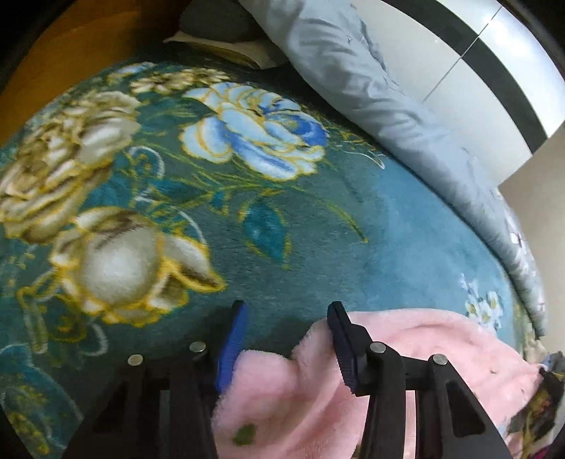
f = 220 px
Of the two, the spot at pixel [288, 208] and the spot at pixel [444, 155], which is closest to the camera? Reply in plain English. The spot at pixel [288, 208] is closer to the camera.
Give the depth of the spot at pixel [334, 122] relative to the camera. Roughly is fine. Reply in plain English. Around 0.29 m.
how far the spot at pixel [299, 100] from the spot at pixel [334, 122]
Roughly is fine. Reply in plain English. Just about 0.07 m.
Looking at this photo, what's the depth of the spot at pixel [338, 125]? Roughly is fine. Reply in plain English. Approximately 0.29 m.
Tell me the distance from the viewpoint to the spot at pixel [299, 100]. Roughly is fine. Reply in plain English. Depth: 0.29 m.
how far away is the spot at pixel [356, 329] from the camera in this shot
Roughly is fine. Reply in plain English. About 0.09 m.
